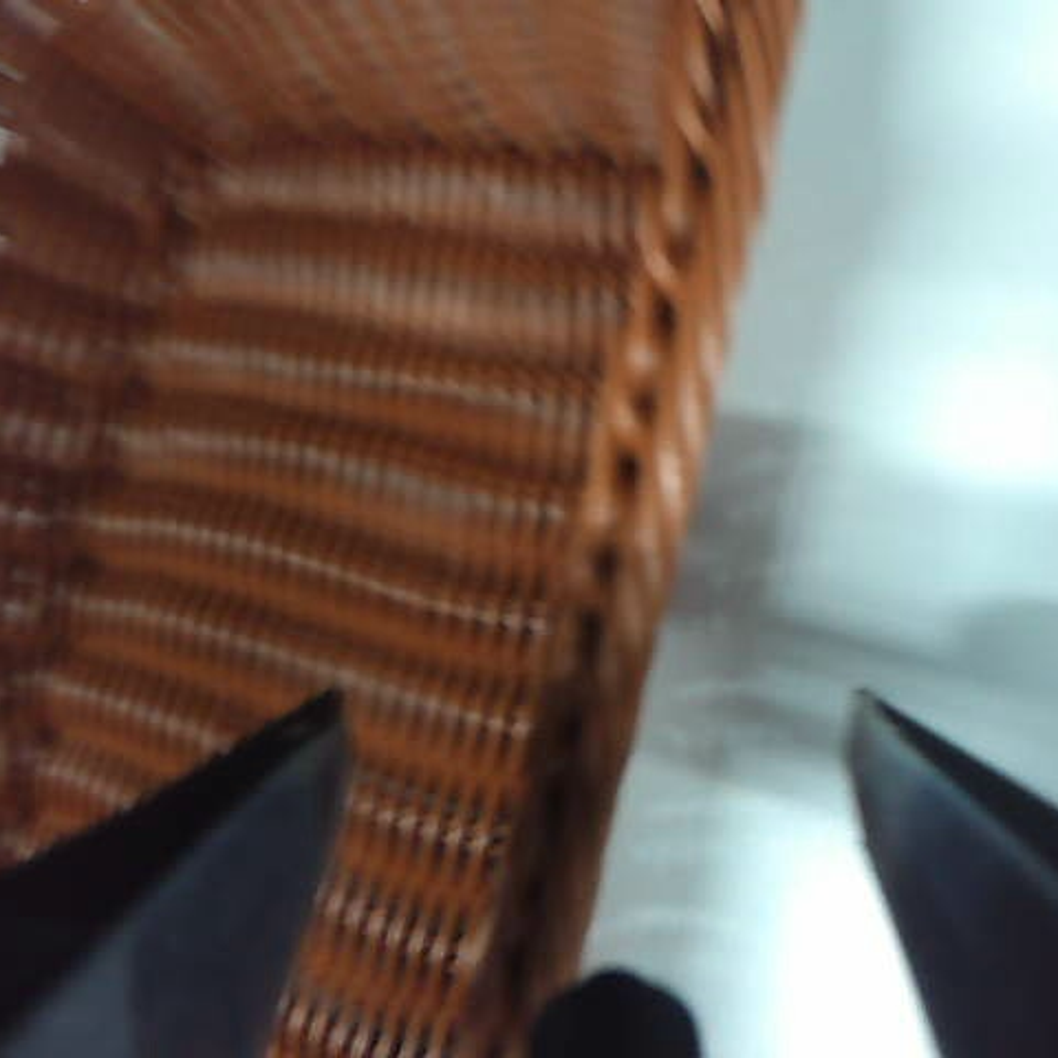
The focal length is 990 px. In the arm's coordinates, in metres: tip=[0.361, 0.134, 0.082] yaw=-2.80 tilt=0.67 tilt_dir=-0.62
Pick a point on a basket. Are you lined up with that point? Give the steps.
Basket: pixel (305, 314)
Where the gripper would land if it went straight down: (612, 717)
Error right in the image ≈ -0.092 m
Error up in the image ≈ 0.087 m
Image right, in the arm's axes = (cos(yaw), sin(yaw)) = (cos(-2.80), sin(-2.80)) = (-0.942, -0.335)
Image up, in the arm's axes = (-sin(yaw), cos(yaw)) = (0.335, -0.942)
Move = error right * image right + error up * image up = -0.092 * (-0.942, -0.335) + 0.087 * (0.335, -0.942) = (0.116, -0.051) m
Goal = tip + move = (0.361, 0.134) + (0.116, -0.051) = (0.477, 0.083) m
Distance to move = sqrt(0.116^2 + (-0.051)^2) = 0.127 m
Lined up (within 0.02 m)? 0.127 >= 0.02, so no
